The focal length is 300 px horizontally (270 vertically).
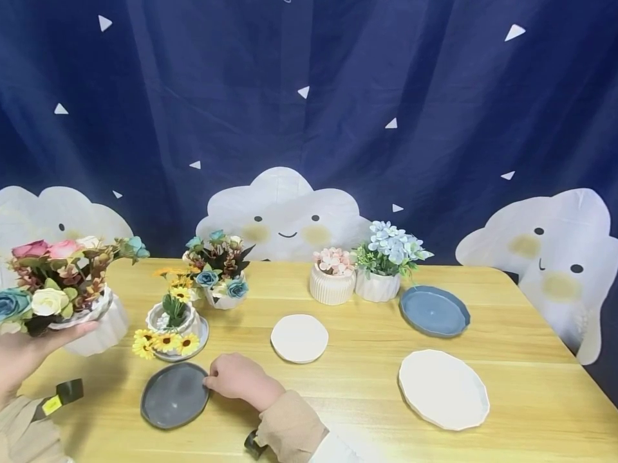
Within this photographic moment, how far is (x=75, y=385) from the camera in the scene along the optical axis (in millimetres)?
355

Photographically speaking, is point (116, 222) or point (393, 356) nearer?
point (393, 356)

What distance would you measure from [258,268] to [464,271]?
503 millimetres

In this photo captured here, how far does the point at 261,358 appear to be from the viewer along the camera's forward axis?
21.50 inches

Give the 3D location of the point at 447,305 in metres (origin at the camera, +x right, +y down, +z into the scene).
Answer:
(0.295, 0.175, 0.670)

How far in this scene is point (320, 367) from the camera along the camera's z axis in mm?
541

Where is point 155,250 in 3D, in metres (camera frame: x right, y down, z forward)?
(-0.408, 0.056, 0.773)

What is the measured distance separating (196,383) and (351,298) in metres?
0.357

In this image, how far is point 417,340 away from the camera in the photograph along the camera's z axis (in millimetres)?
604

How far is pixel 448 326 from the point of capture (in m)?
0.629

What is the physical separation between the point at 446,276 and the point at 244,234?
0.496 m

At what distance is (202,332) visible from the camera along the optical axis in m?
0.577

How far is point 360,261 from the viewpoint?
621mm

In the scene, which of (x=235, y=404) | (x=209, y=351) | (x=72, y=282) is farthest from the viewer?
(x=209, y=351)

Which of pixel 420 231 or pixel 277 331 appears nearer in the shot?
pixel 277 331

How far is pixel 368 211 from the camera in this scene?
691 mm

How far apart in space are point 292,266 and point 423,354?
35.1 cm

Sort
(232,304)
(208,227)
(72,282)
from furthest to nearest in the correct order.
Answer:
(208,227), (232,304), (72,282)

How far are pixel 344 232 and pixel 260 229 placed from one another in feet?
0.666

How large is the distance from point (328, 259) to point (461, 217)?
32.6cm

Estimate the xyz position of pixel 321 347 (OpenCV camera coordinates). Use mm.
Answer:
(23, 240, 567)

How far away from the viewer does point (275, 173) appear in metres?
0.629

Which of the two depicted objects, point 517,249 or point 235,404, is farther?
point 517,249
